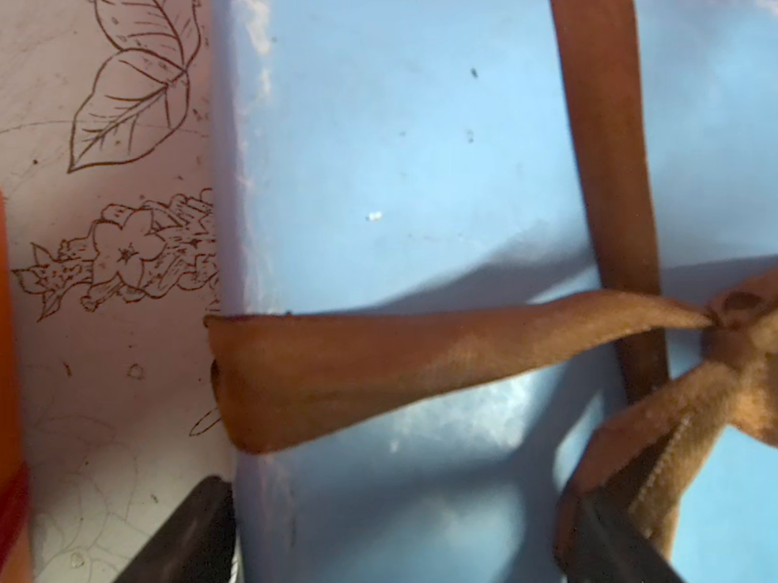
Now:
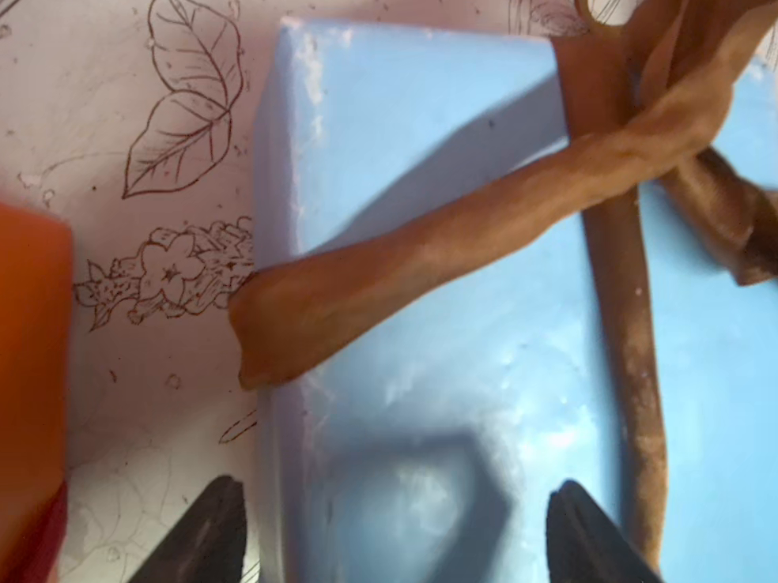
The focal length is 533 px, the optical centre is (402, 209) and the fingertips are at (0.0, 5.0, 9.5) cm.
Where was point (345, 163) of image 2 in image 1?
[301, 125]
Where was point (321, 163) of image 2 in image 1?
[271, 126]
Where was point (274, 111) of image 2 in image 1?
[218, 68]
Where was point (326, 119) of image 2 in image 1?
[276, 73]
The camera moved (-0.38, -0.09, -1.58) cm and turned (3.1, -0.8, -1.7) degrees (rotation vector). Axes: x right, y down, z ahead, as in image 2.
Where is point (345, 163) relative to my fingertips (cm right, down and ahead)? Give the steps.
In image 1: (301, 125)
Lens distortion: small
With the camera's turn undone = (301, 125) rotated by (-3.1, 0.8, 1.7) degrees = (311, 152)
Disparity in x = 311 − 345 = -34 px
Pixels from centre = 311 − 402 = -91 px
Depth = (focal length × move right − pixels from centre × move ahead) ÷ disparity = (533 × (-0.38) − (-91) × (-1.58)) ÷ (-34) = (-202.54 − 143.78) ÷ (-34) = -346.32 ÷ (-34) = 10.2 cm
Right of the camera = (x − centre x) × depth ÷ focal length = (345 − 402) × 10.2 ÷ 533 = -1.1 cm
Down from the camera = (y − centre y) × depth ÷ focal length = (163 − 209) × 10.2 ÷ 533 = -0.9 cm
Offset = (right, down, depth) − fingertips = (-1.1, -0.9, 10.2) − (0.0, 5.0, 9.5) = (-1.1, -5.9, 0.7) cm
Between the fingers? no
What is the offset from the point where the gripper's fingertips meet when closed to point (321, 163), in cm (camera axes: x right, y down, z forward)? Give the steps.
In image 1: (271, 126)
Lens distortion: small
With the camera's turn undone = (271, 126) rotated by (-3.1, 0.8, 1.7) degrees = (282, 152)
Disparity in x = 282 − 321 = -39 px
Pixels from centre = 282 − 402 = -120 px
Depth = (focal length × move right − pixels from centre × move ahead) ÷ disparity = (533 × (-0.38) − (-120) × (-1.58)) ÷ (-39) = (-202.54 − 189.6) ÷ (-39) = -392.14 ÷ (-39) = 10.1 cm
Right of the camera = (x − centre x) × depth ÷ focal length = (321 − 402) × 10.1 ÷ 533 = -1.5 cm
Down from the camera = (y − centre y) × depth ÷ focal length = (163 − 209) × 10.1 ÷ 533 = -0.9 cm
Offset = (right, down, depth) − fingertips = (-1.5, -0.9, 10.1) − (0.0, 5.0, 9.5) = (-1.5, -5.9, 0.6) cm
Between the fingers? no
